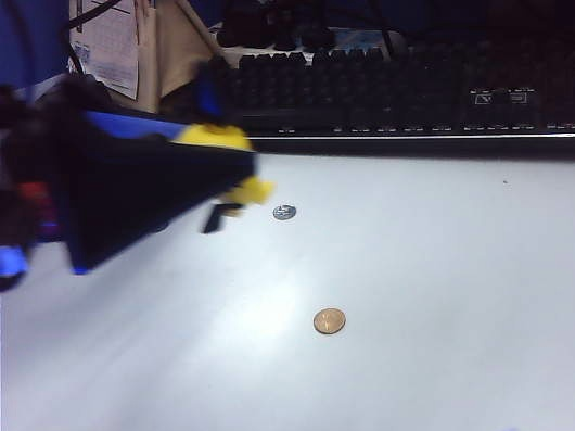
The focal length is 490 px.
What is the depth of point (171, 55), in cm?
51.4
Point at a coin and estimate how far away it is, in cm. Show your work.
Location: (328, 321)
Opposite edges: (312, 321), (345, 321)
Size in pixels = 345 − 312 = 33 px
Actual size ≈ 2.0 cm
Depth = focal length × actual size ÷ size in pixels = 490 × 2.0 ÷ 33 = 29.7 cm
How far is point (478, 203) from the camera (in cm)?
37.6
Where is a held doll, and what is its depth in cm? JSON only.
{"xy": [218, 135], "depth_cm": 21.7}
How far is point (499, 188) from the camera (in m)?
0.39
